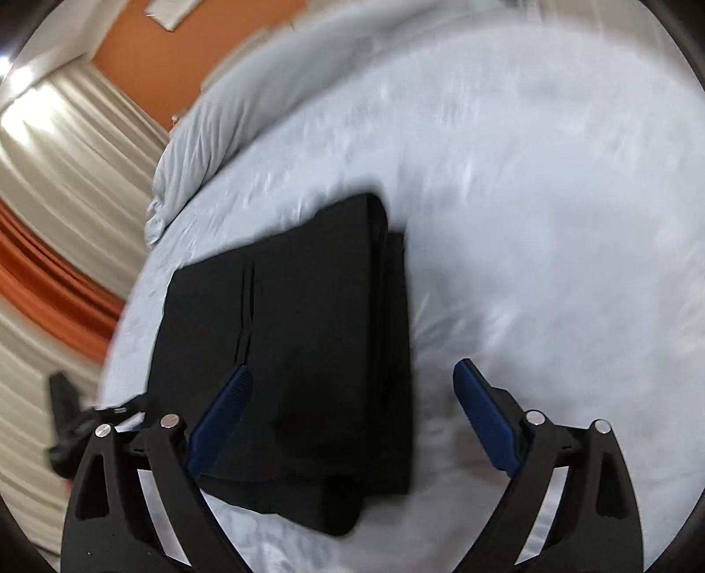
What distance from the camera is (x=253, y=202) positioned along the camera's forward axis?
15.99 inches

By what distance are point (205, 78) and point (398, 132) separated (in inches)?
80.54

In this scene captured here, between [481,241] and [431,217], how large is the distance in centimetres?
4.6

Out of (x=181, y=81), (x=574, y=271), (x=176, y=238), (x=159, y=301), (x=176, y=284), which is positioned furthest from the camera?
(x=181, y=81)

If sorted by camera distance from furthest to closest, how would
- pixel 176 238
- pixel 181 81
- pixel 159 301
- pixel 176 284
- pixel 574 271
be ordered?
pixel 181 81 → pixel 176 238 → pixel 159 301 → pixel 176 284 → pixel 574 271

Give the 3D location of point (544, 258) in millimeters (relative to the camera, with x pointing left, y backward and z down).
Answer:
(-110, -125, -16)

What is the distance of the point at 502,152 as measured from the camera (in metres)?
0.178

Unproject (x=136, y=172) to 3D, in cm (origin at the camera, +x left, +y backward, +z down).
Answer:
(157.5, -139.9, -84.0)

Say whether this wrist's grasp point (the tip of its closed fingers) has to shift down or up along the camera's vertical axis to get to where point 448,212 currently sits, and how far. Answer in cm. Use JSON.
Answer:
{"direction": "up", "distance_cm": 9.0}

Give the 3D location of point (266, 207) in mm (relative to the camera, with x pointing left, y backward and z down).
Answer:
(119, -364, -113)

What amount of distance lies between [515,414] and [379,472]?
0.252ft

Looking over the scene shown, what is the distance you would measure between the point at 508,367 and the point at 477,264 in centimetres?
6.4

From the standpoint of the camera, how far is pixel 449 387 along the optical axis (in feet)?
0.407

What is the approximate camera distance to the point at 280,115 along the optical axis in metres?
0.712

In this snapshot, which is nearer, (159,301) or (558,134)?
(558,134)

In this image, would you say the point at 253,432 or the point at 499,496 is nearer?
the point at 499,496

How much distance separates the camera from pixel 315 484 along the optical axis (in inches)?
4.52

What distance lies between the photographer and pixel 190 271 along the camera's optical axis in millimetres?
317

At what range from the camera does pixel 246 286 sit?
9.32 inches

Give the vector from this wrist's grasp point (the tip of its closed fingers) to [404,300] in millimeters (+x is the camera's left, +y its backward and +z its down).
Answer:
(-32, -32, -28)

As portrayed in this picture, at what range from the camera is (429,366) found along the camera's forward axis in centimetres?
13.6

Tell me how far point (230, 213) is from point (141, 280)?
61.7 centimetres

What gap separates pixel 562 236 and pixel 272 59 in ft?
2.768

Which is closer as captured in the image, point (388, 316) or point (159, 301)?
point (388, 316)

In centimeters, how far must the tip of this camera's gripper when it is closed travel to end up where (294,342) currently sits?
5.8

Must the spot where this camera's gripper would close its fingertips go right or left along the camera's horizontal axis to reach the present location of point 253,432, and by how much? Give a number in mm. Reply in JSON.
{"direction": "left", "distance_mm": 66}

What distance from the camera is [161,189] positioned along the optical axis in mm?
856
